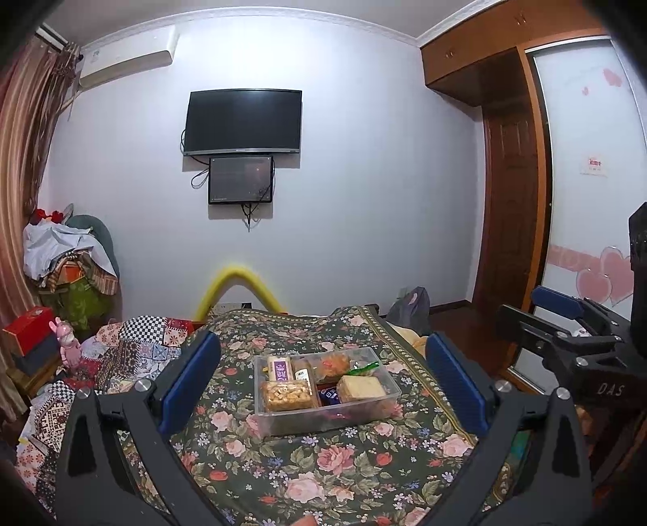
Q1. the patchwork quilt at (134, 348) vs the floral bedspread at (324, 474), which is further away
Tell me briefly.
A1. My answer is the patchwork quilt.

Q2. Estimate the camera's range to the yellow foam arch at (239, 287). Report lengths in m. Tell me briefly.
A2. 1.59 metres from the camera.

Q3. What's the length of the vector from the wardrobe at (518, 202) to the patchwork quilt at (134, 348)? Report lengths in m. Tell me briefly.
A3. The distance is about 2.66 metres.

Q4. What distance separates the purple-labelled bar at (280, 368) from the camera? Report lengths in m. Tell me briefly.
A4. It's 0.43 metres away.

